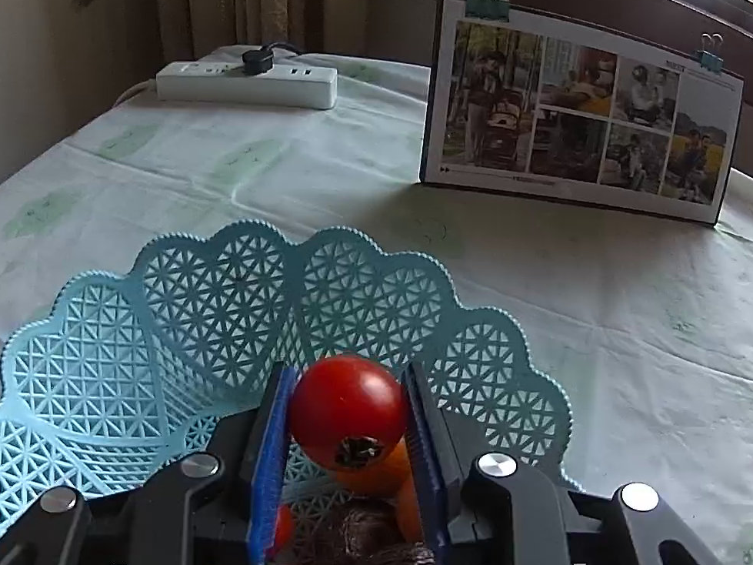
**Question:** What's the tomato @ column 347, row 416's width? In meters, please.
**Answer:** 0.03 meters

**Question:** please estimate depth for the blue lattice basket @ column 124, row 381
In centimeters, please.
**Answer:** 19 centimeters

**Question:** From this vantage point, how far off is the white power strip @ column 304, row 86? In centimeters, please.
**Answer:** 43 centimeters

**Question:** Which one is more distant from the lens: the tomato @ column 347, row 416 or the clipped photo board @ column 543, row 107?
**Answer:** the clipped photo board

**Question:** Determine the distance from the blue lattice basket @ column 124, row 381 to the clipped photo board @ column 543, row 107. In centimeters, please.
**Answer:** 32 centimeters

